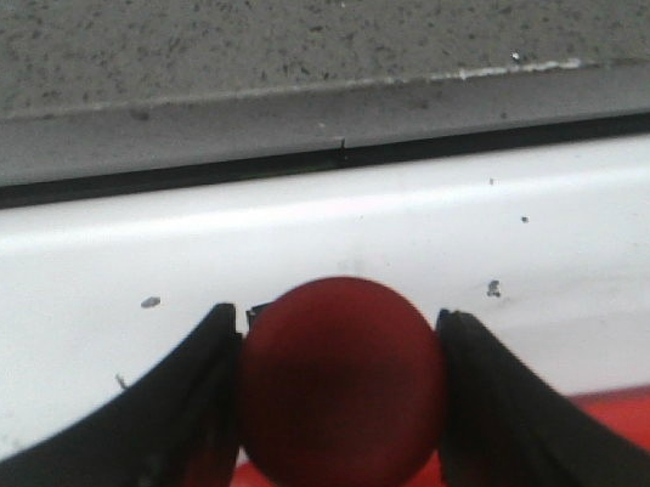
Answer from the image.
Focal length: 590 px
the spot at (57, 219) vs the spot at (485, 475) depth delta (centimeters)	17
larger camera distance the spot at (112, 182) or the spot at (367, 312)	spot at (112, 182)
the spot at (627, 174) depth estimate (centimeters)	27
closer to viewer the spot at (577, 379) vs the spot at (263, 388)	spot at (263, 388)
